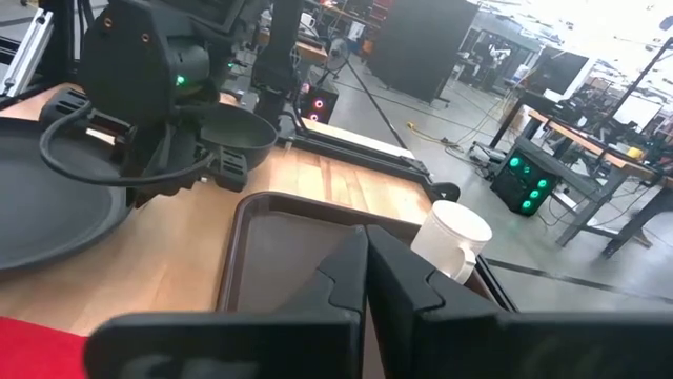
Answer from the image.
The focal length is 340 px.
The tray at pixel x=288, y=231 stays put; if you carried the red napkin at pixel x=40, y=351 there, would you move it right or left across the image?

right

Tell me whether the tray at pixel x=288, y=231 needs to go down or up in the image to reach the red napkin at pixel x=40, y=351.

down

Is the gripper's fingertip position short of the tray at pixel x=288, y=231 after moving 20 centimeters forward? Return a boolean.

true

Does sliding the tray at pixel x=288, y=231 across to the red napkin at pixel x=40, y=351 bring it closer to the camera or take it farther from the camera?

closer

